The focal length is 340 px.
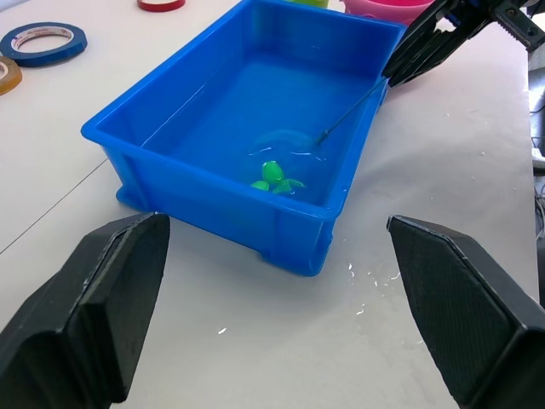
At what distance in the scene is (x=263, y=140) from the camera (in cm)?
32.6

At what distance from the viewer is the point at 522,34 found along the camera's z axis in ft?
0.722

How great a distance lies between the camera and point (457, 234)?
7.4cm

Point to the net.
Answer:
[289, 141]

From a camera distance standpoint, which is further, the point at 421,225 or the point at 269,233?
the point at 269,233

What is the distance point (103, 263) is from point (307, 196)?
23.3 cm

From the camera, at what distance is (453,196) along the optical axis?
305 millimetres

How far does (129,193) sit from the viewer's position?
0.277m

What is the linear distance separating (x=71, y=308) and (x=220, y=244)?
20.8cm

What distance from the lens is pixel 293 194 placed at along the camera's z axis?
28.6 cm

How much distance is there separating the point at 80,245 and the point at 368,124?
0.226 meters

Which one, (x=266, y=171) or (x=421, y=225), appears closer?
(x=421, y=225)

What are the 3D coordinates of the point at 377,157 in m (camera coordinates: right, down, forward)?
(0.105, -0.045, 0.331)

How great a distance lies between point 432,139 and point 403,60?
12.0 cm

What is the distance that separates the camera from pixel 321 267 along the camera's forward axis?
24.5cm

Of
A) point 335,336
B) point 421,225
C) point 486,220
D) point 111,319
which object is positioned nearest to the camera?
point 111,319

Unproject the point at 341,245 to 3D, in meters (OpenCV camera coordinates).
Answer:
(0.055, 0.034, 0.264)

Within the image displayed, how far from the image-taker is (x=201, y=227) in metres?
0.265
